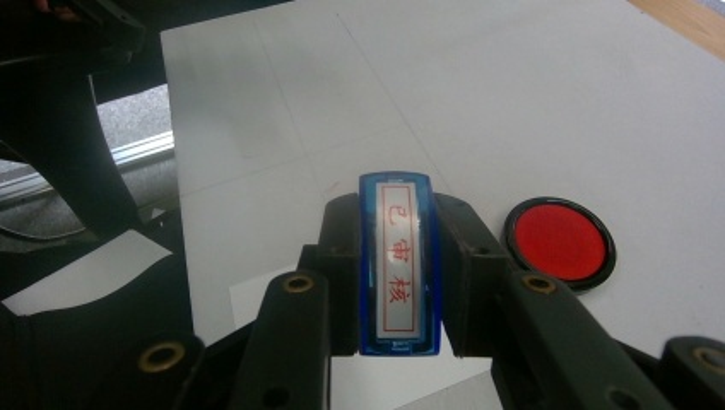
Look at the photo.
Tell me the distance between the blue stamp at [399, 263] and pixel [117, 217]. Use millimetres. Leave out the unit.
493

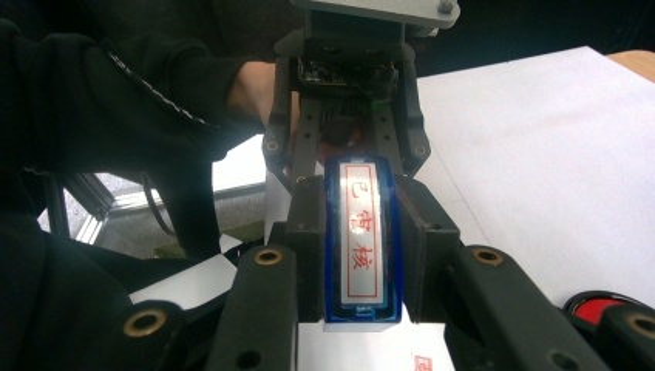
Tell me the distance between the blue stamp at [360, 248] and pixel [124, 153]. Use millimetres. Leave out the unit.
284

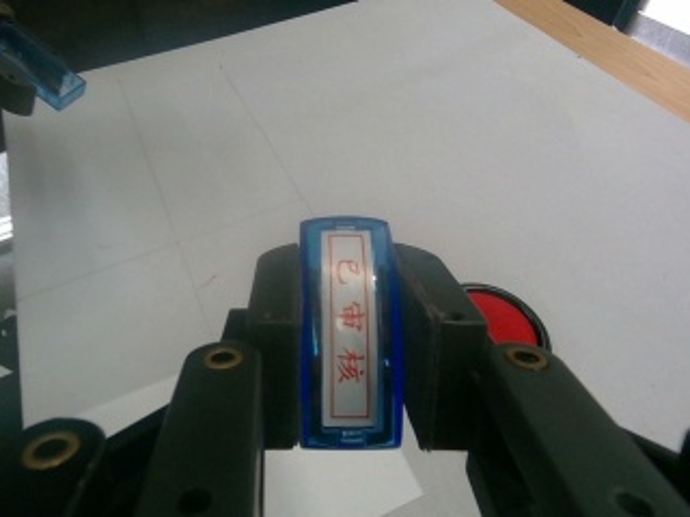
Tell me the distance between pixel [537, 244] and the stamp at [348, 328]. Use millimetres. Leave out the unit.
257

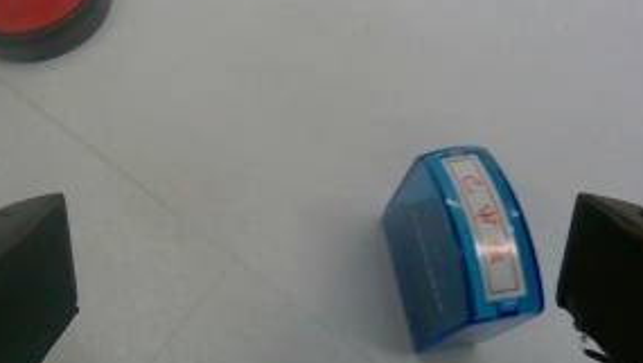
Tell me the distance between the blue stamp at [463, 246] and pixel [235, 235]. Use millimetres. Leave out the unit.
87

